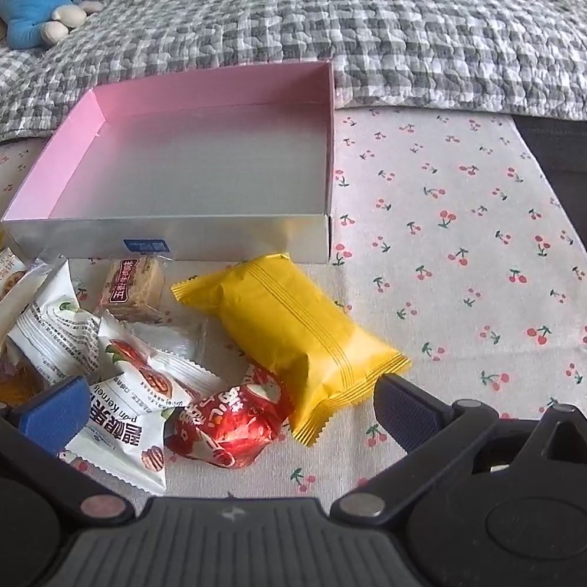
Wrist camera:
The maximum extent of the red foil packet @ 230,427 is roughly 6.0 cm.
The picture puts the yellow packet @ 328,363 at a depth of 20.6 cm.
